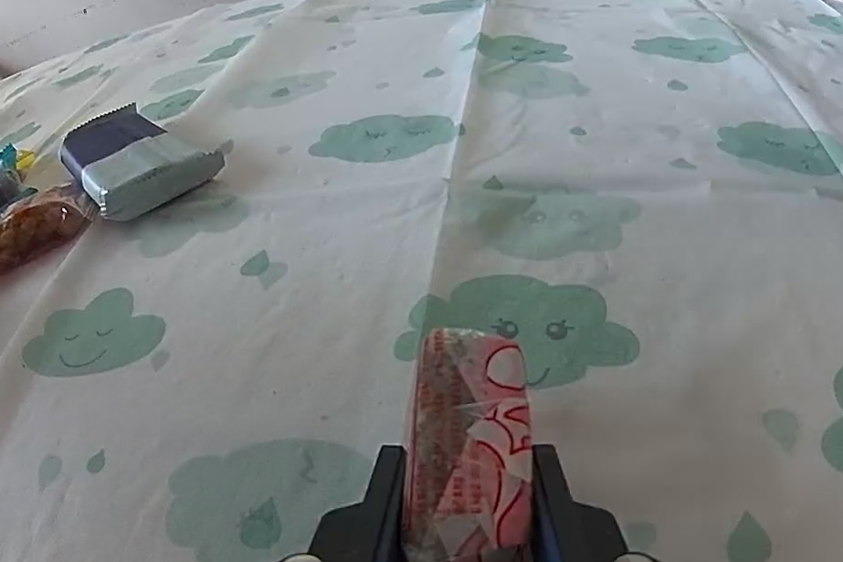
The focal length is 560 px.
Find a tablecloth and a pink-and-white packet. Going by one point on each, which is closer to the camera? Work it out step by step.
Tablecloth: pixel (658, 193), depth ≈ 20.0 cm
Pink-and-white packet: pixel (469, 450), depth ≈ 10.1 cm
Depths: 10.1 < 20.0
Answer: pink-and-white packet
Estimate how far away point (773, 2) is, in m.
0.38
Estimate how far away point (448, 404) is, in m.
0.11
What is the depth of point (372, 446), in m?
0.14
